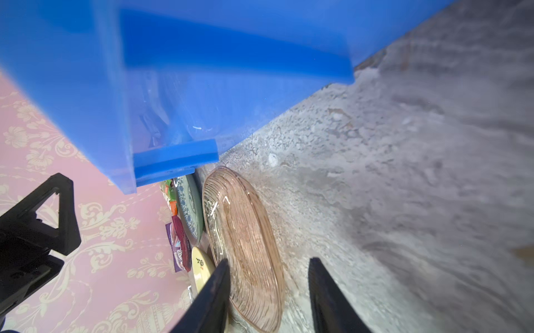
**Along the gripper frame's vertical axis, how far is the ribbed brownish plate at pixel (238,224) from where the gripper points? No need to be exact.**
Down 3 inches

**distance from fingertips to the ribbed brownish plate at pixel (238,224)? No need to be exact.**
Approximately 5 inches

